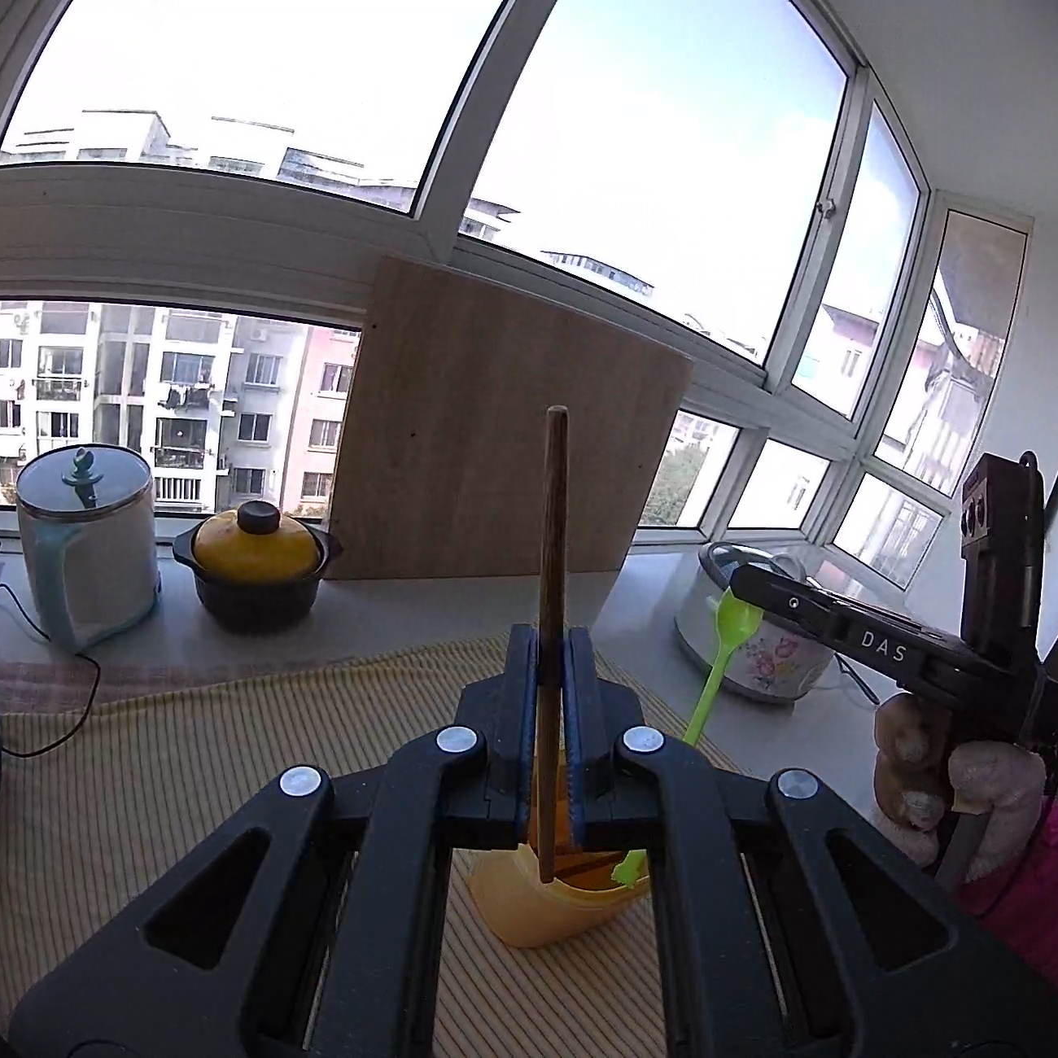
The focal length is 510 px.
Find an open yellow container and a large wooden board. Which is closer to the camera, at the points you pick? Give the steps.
Open yellow container: pixel (544, 911), depth ≈ 22.4 cm
Large wooden board: pixel (495, 455), depth ≈ 69.3 cm
Compare the depths: 22.4 < 69.3
Closer to the camera: open yellow container
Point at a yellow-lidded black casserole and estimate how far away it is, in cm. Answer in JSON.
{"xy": [257, 561], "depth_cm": 45.5}
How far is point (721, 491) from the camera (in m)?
1.256
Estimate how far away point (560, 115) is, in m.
0.580
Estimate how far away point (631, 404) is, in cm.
80.1
